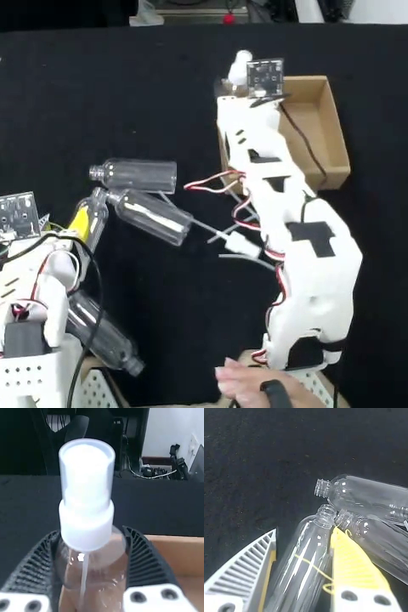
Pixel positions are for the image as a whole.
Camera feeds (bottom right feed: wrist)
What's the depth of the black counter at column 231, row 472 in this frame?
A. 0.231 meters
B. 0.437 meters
A
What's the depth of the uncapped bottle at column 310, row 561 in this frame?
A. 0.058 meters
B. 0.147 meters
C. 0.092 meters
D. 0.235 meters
B
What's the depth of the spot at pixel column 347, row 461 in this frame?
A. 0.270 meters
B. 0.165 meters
A
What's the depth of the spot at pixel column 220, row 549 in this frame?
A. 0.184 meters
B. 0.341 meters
A
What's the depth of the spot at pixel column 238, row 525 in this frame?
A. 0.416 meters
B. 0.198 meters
B
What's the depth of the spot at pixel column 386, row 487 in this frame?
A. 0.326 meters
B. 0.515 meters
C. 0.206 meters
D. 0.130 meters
C
